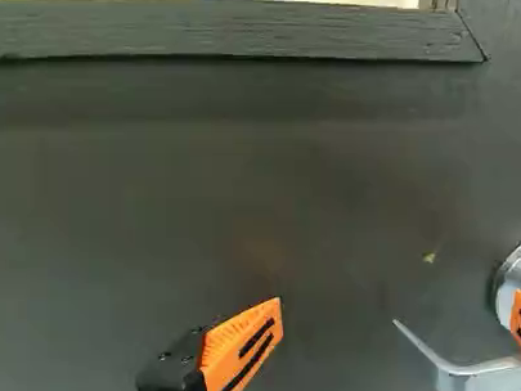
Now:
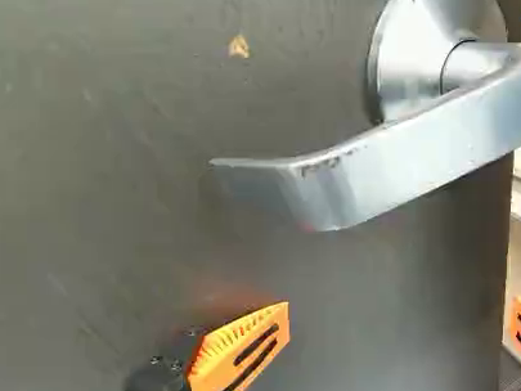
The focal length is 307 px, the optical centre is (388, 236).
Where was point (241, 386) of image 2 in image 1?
moved
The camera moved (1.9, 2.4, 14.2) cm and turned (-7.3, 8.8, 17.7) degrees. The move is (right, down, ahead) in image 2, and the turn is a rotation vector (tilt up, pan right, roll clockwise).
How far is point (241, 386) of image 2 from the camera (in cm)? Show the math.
Same point in image 1: it moved, so can't triangulate
Estimated depth ≈ 14.4 cm
